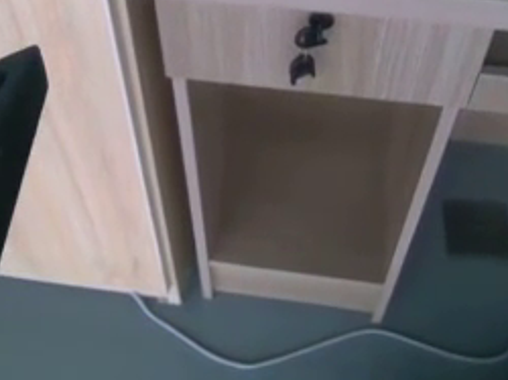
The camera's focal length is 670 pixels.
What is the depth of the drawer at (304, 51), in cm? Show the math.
Physical size ≈ 25.6 cm
Edges: (162, 38), (465, 66)
Size in pixels = √((465 - 162)² + (66 - 38)²) = 304 px
Distance from the camera = focal length × physical size / size in pixels = 670 × 25.6 / 304 = 56.4 cm
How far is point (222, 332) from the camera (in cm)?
96.6
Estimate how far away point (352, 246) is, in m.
0.92
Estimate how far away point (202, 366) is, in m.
0.94
